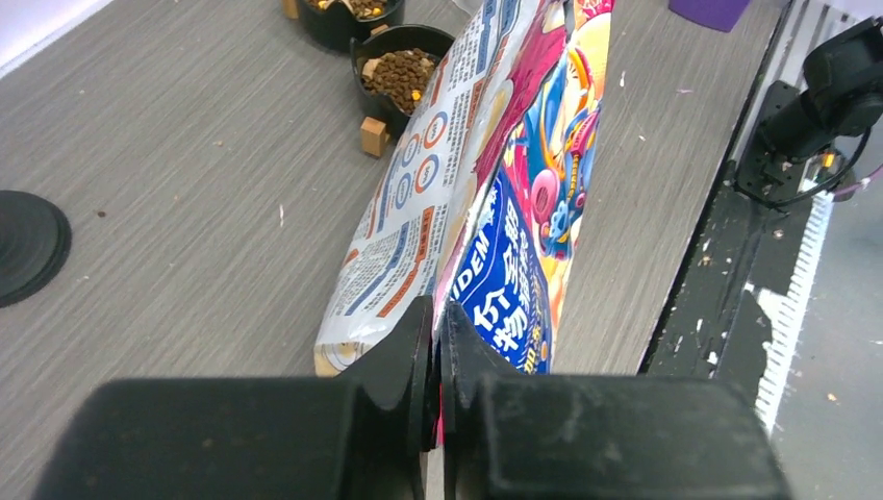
I need to know whether the small black bowl @ column 406, row 36 is less than 20 cm from the hand's fingertips. Write 1 for yes and 0 for no. -> 0
What's the distance between the gripper's fingertips and the kibble @ column 397, row 78 in centimeters? -> 38.9
